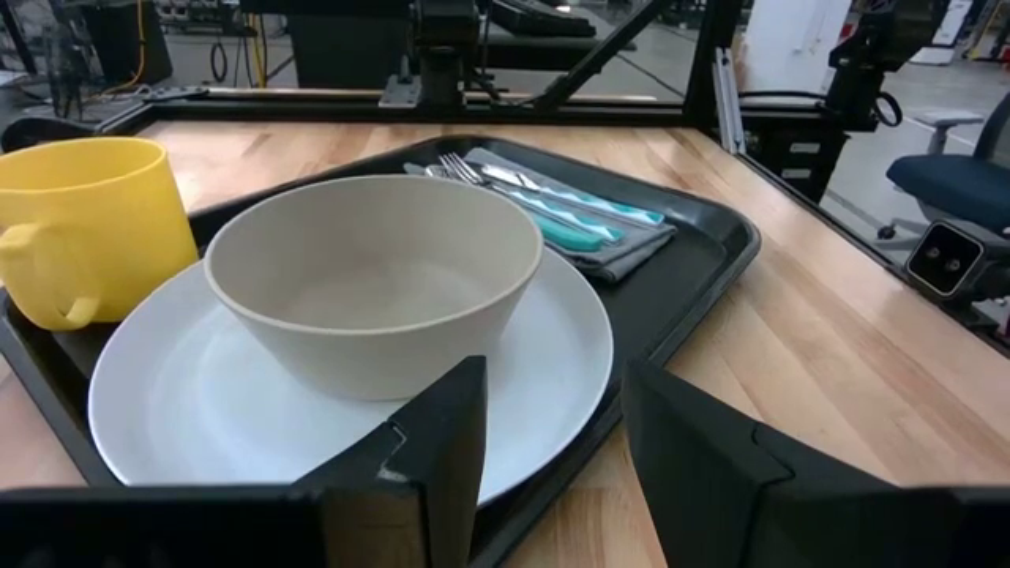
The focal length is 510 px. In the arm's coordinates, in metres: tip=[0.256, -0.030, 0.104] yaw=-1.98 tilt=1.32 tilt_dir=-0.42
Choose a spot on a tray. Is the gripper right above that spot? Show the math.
Tray: pixel (710, 251)
Going straight down, the gripper lands: below the picture
Offset right in the picture ~ 0.161 m
Offset up in the picture ~ 0.283 m
Picture right, in the arm's axes = (cos(yaw), sin(yaw)) = (cos(-1.98), sin(-1.98)) = (-0.398, -0.917)
Picture up, in the arm's axes = (-sin(yaw), cos(yaw)) = (0.917, -0.398)
Move = offset right * picture right + offset up * picture up = 0.161 * (-0.398, -0.917) + 0.283 * (0.917, -0.398) = (0.195, -0.260) m
New position = tip + move = (0.256, -0.030) + (0.195, -0.260) = (0.451, -0.290) m
Distance to move = sqrt(0.195**2 + (-0.260)**2) = 0.325 m
Lined up (within 0.02 m)? 0.325 >= 0.02, so no
